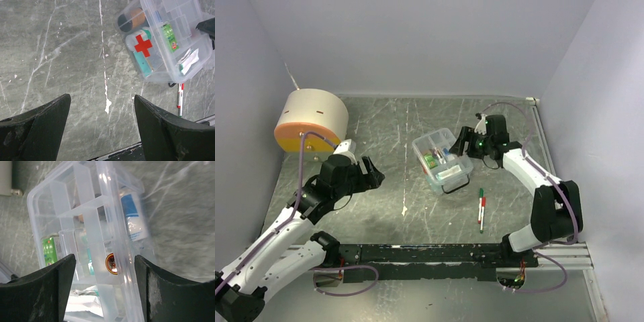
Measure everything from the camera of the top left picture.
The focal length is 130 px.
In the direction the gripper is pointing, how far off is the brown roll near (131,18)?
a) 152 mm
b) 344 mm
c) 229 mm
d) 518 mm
c) 229 mm
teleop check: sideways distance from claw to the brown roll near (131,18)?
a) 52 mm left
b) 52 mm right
b) 52 mm right
